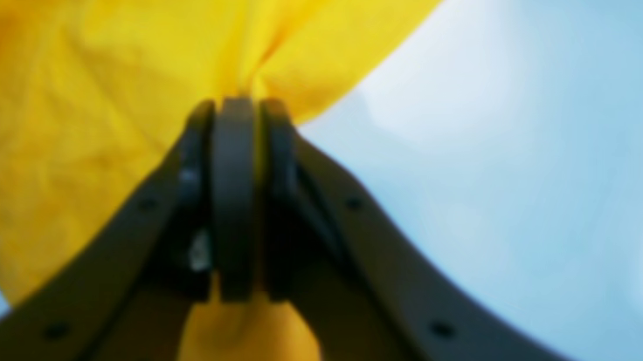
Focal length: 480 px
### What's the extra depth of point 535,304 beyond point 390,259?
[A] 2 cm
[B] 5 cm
B

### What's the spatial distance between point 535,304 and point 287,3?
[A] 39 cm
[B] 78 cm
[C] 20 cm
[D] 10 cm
D

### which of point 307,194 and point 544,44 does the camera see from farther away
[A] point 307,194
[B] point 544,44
B

